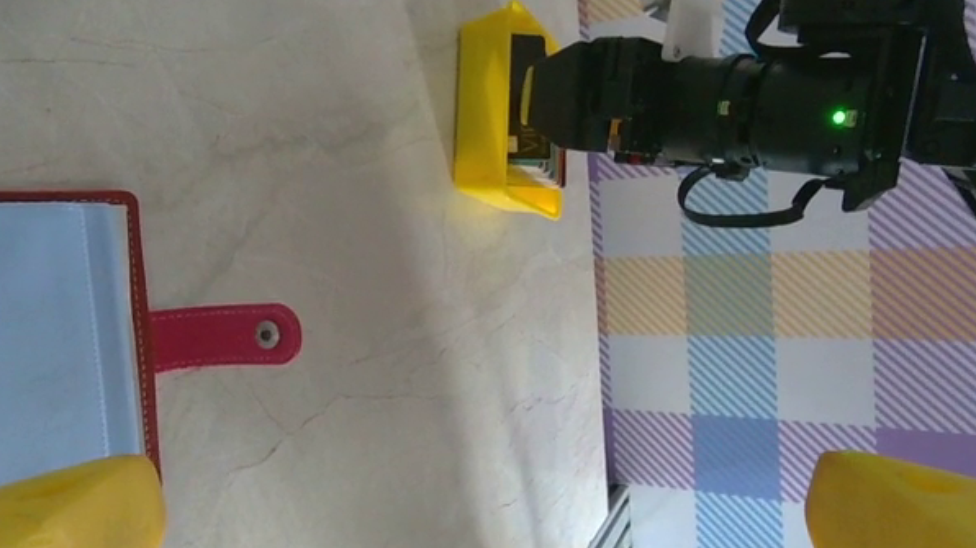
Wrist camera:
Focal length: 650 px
What's the along-axis gap between the gripper tips and the yellow tray at (480,149)?
31.3 centimeters.
